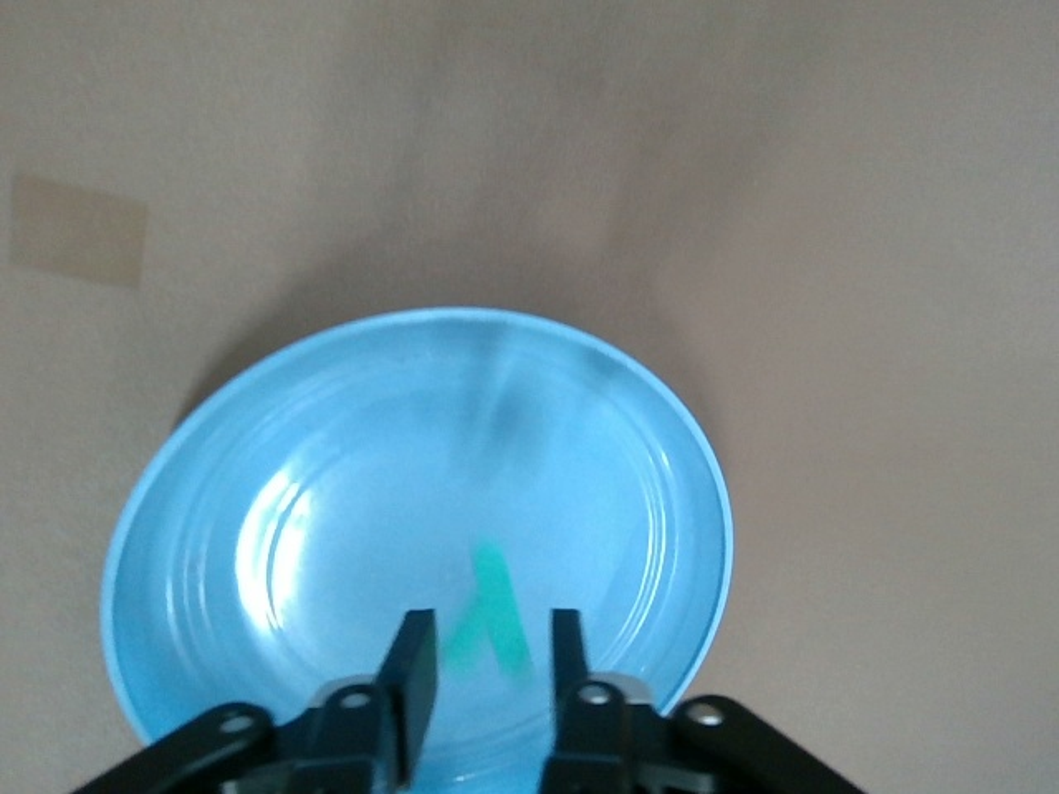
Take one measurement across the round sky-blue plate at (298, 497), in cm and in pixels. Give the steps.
True size ≈ 19.2 cm
Edge pixels: (134, 491), (725, 602)
Size in the image = √((725 - 134)² + (602 - 491)²) = 601 px
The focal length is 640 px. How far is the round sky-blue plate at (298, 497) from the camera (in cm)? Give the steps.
Depth = focal length × true size / size in the image = 640 × 19.2 / 601 = 20.4 cm
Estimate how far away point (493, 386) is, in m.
0.204
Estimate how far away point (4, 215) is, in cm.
16.4
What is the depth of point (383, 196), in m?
0.185
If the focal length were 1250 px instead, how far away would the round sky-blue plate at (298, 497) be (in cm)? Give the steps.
Depth = focal length × true size / size in the image = 1250 × 19.2 / 601 = 39.9 cm
